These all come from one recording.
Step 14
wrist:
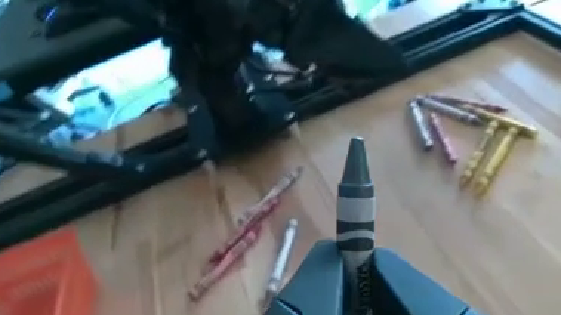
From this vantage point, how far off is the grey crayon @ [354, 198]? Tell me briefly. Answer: Close to 4.1 inches.
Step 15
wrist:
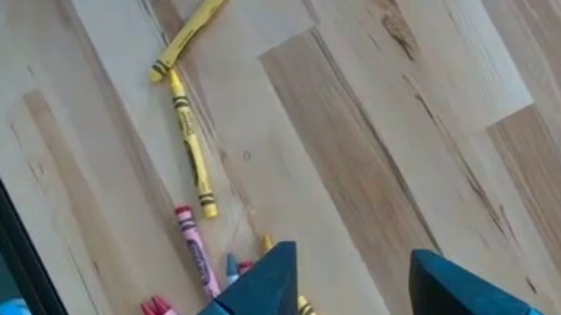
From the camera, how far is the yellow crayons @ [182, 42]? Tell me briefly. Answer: About 12.0 inches.
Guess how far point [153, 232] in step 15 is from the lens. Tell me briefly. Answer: Looks like 12.0 inches.
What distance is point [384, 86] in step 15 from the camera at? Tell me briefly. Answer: Looks like 11.3 inches.
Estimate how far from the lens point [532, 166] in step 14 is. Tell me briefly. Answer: Approximately 16.3 inches.
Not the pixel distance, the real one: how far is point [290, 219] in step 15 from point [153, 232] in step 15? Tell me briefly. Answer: 3.4 inches or so.
